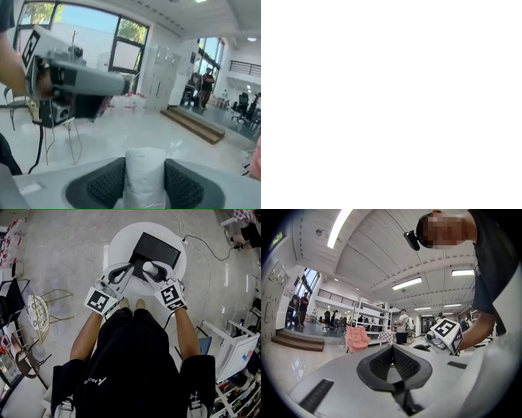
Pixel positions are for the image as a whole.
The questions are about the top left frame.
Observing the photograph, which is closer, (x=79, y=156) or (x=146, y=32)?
(x=79, y=156)

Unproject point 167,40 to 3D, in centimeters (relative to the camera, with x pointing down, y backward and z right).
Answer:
(-217.7, -293.2, 117.8)

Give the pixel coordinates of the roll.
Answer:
(145, 186)

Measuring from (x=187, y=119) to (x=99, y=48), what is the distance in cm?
317.0

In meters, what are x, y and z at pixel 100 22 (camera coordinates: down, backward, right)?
(-2.244, -2.351, -0.894)

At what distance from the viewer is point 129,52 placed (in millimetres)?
2918

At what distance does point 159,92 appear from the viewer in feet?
9.594

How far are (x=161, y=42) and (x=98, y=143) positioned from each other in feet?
10.793

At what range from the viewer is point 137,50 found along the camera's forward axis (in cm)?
299.6

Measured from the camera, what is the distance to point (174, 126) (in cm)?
229.0

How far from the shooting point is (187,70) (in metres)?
3.757

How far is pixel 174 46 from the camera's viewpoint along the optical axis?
3133 millimetres

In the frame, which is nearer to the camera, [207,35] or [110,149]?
[110,149]

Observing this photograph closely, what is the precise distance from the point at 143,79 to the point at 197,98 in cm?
299.3

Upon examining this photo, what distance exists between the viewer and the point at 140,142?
156.4cm

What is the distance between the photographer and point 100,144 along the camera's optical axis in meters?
1.392

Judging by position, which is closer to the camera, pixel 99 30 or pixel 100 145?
pixel 100 145

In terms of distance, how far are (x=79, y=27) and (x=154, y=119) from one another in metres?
3.148
